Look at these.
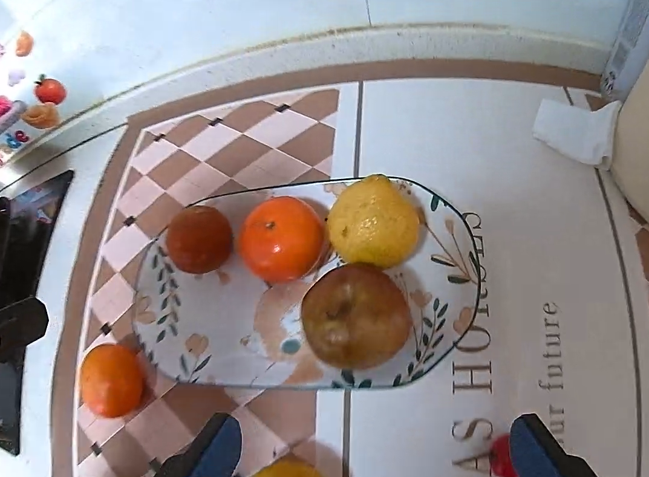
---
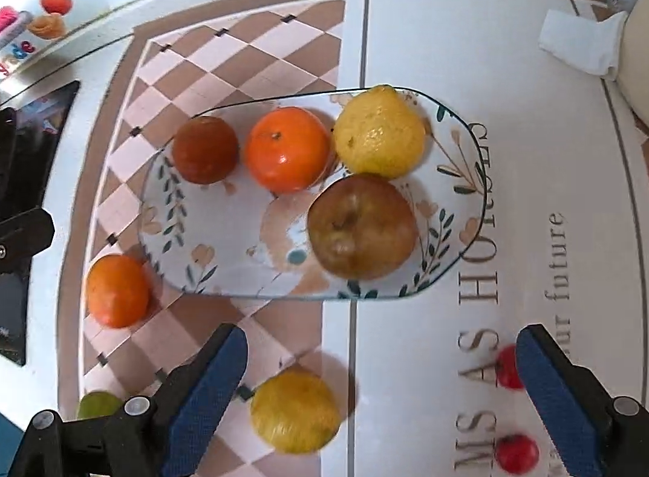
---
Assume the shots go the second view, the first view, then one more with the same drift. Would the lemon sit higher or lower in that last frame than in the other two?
lower
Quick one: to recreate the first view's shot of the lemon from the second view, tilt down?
no
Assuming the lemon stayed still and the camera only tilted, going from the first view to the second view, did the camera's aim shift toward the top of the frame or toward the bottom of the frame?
toward the bottom of the frame
